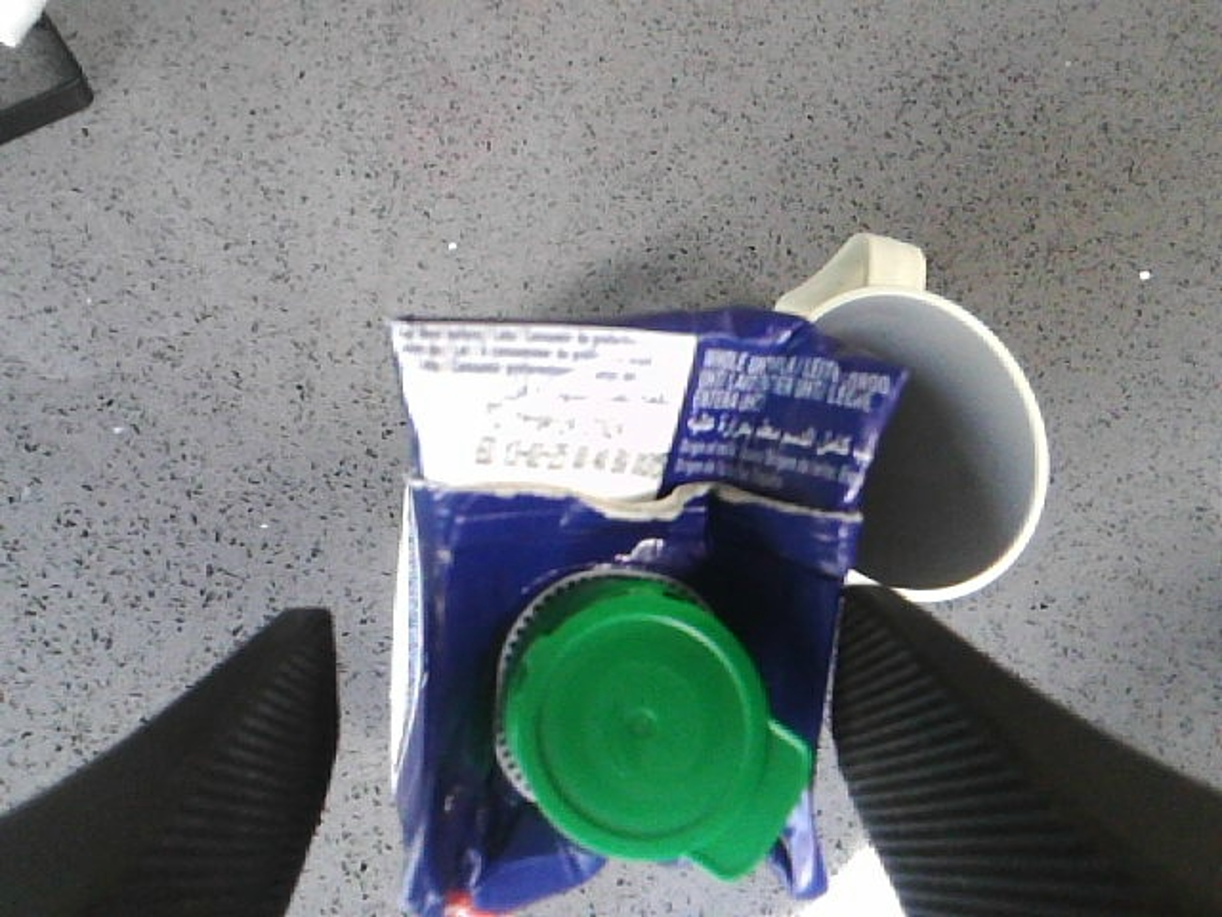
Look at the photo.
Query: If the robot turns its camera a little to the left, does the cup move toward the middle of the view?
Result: no
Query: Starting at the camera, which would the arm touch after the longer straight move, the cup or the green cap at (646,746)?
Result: the cup
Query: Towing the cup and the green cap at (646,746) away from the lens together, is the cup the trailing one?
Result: no
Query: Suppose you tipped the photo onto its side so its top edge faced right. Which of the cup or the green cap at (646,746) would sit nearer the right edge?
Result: the cup
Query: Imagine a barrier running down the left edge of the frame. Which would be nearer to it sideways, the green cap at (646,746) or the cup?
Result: the green cap
